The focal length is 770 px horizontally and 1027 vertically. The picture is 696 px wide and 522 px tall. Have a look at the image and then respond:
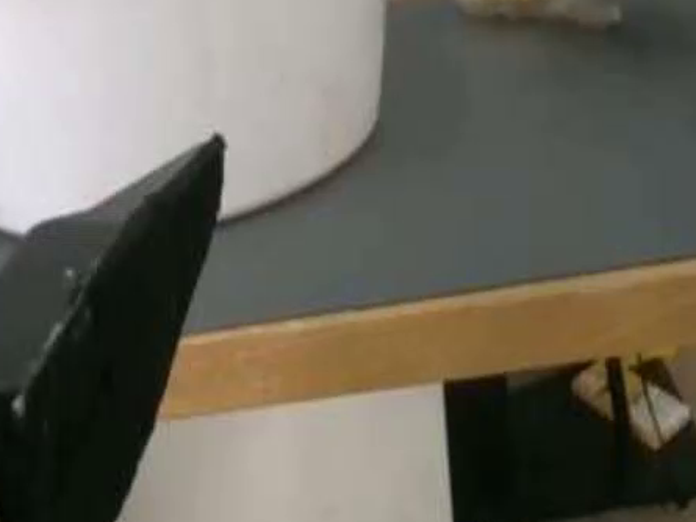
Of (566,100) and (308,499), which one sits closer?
(566,100)

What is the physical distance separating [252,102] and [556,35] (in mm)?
252

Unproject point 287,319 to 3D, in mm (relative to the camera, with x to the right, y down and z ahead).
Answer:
(-20, 15, 276)

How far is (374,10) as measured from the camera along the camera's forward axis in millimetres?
344

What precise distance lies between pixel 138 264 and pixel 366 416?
40.31 inches

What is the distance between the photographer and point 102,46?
0.284 meters

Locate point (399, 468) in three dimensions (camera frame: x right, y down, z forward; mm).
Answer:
(80, 228, 1142)

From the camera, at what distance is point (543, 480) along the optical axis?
1.285 m

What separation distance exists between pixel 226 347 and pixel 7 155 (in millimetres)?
112

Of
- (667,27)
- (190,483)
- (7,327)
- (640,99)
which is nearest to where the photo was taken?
(7,327)

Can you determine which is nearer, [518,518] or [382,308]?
[382,308]

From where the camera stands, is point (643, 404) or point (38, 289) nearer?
point (38, 289)

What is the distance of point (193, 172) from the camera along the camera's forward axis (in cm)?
12.5

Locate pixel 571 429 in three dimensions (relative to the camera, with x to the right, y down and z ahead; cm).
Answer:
(40.7, 22.8, 135.8)

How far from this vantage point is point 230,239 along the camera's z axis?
0.320m

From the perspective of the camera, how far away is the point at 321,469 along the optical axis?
3.760ft

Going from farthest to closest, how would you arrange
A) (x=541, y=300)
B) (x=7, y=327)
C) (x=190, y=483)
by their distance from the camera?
1. (x=190, y=483)
2. (x=541, y=300)
3. (x=7, y=327)

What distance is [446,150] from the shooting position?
1.186 feet

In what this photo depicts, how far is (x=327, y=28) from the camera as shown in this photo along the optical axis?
1.041 ft

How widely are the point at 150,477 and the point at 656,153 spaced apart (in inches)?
37.88

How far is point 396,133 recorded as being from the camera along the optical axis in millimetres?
383

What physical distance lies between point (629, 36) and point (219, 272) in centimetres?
29.4
